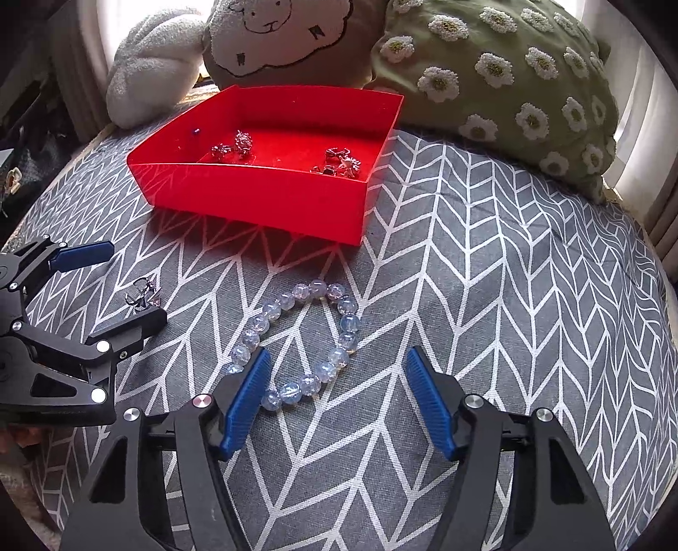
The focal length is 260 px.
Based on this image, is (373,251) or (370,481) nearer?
(370,481)

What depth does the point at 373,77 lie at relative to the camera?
250 millimetres

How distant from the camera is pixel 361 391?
0.12 metres

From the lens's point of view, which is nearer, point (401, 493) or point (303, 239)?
point (401, 493)

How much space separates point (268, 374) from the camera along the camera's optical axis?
11.2 cm

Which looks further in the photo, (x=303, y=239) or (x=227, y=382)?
(x=303, y=239)

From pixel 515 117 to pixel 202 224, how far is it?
339 mm

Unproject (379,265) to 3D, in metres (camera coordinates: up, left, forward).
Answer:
(0.010, -0.026, 0.157)

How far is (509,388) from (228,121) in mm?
368

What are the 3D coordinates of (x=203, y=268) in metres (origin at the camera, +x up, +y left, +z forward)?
(0.009, 0.088, 0.155)

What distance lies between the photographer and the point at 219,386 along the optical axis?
0.269 ft

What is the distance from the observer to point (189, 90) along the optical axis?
373mm

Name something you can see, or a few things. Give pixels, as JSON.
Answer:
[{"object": "green daisy pillow", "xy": [509, 85]}]

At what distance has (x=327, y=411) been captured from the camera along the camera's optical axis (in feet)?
0.36

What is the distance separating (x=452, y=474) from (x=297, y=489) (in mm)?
73

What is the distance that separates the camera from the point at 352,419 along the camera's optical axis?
0.11 metres

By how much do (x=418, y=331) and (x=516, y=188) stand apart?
208mm

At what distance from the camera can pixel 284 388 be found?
11.2 centimetres
